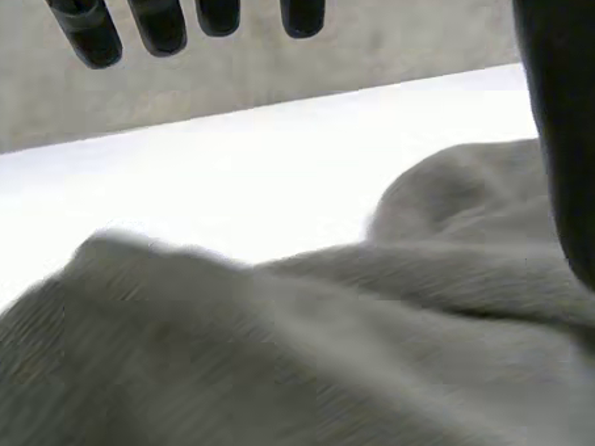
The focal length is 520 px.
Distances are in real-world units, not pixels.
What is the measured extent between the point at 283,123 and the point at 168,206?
0.807ft

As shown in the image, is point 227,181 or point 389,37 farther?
point 389,37

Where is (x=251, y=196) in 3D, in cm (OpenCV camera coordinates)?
(-4.2, -2.5, 48.3)

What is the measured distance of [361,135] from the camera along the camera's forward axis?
2.012 ft

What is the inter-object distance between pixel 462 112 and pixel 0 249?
1.817 ft

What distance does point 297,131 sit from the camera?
631mm

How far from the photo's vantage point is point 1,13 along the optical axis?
1.835 feet

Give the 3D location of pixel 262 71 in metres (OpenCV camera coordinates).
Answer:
(-0.049, -0.213, 0.717)

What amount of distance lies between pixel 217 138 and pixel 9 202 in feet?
0.764

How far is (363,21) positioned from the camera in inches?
29.70

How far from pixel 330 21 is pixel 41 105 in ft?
1.313

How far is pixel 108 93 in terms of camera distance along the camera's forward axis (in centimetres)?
64.0

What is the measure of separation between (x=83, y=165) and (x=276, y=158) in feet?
0.689

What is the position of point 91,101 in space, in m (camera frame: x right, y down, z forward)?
(-0.253, -0.150, 0.636)

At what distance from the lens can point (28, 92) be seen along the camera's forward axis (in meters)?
0.601

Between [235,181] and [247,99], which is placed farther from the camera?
[247,99]

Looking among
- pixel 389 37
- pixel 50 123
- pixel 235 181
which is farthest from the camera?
pixel 389 37

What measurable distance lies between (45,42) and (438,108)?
49.8cm

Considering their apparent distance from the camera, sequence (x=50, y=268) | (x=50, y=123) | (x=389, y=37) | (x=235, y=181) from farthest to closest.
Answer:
1. (x=389, y=37)
2. (x=50, y=123)
3. (x=235, y=181)
4. (x=50, y=268)

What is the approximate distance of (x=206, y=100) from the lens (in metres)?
0.698

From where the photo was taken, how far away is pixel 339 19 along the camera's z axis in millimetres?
736

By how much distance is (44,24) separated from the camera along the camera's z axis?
0.581m

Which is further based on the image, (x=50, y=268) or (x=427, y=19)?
(x=427, y=19)
